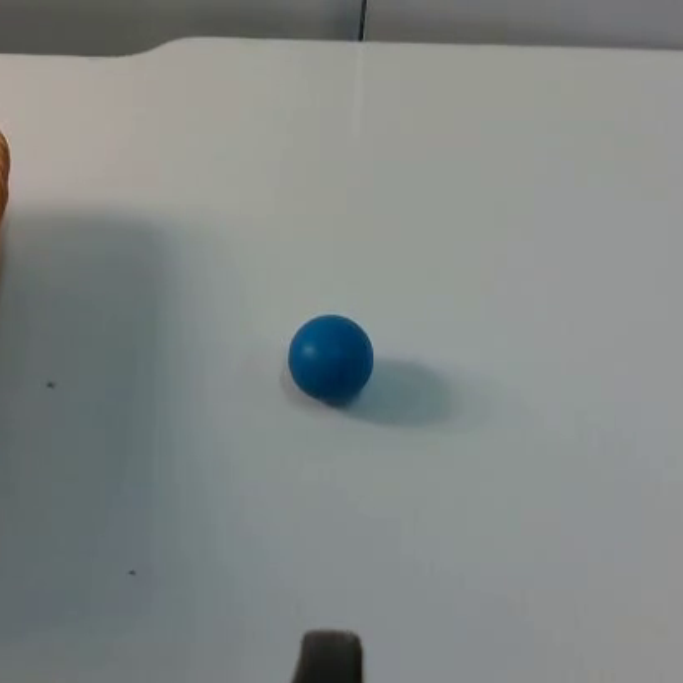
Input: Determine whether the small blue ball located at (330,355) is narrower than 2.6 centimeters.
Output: no
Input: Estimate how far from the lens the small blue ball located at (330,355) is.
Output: 49.8 centimeters
